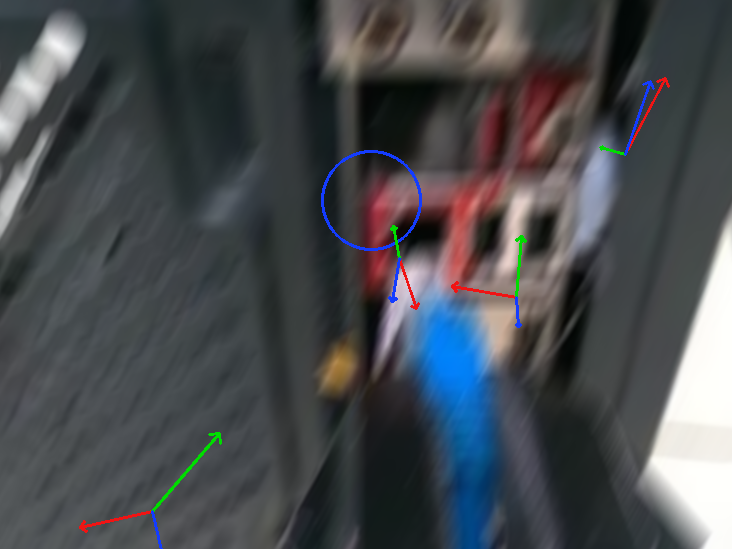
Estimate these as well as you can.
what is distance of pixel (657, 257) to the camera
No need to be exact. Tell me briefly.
14 centimetres from the camera.

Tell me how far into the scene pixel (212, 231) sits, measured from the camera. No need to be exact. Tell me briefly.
Looks like 13 centimetres.

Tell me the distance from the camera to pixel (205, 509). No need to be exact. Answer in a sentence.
I'd estimate 18 centimetres.

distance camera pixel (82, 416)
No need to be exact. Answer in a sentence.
Its depth is about 15 centimetres.

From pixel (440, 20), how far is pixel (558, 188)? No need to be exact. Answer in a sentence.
They're about 3 centimetres apart.

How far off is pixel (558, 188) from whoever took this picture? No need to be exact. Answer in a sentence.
The depth is 13 centimetres.

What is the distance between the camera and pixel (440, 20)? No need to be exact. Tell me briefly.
11 centimetres or so.

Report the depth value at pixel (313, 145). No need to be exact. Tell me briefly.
Roughly 13 centimetres from the viewpoint.

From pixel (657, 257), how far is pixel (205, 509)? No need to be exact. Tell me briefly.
Estimated: 10 centimetres.

